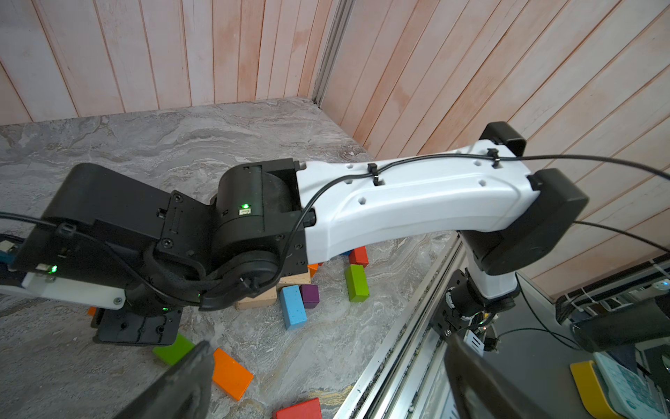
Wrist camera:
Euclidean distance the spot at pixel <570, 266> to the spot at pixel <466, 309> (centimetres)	39
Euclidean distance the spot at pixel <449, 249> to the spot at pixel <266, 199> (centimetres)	61
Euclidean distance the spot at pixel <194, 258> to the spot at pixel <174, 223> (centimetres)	3
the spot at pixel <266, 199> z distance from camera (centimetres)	16
